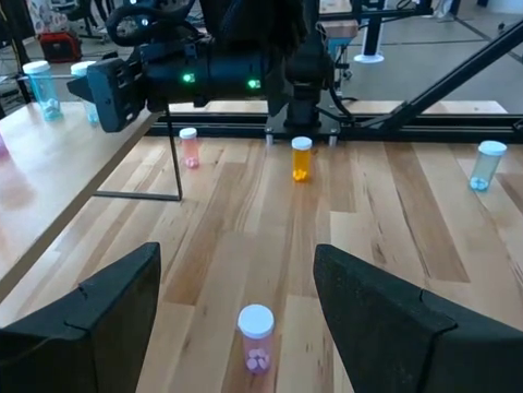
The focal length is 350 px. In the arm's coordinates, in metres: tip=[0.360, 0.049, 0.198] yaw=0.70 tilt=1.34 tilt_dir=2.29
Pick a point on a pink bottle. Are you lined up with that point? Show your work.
Pink bottle: at (255, 338)
Where the gripper would land if lowered vertically: below the image
Error right in the image: about 0.006 m
Error up in the image: about 0.084 m
Image right, in the arm's axes = (cos(yaw), sin(yaw)) = (cos(0.70), sin(0.70)) = (0.765, 0.644)
Image up, in the arm's axes = (-sin(yaw), cos(yaw)) = (-0.644, 0.765)
Move = error right * image right + error up * image up = 0.006 * (0.765, 0.644) + 0.084 * (-0.644, 0.765) = (-0.050, 0.068) m
New position = tip + move = (0.360, 0.049) + (-0.050, 0.068) = (0.310, 0.117) m
Length of the move = sqrt((-0.050)^2 + 0.068^2) = 0.084 m
Lined up (within 0.02 m)? 0.084 >= 0.02, so no
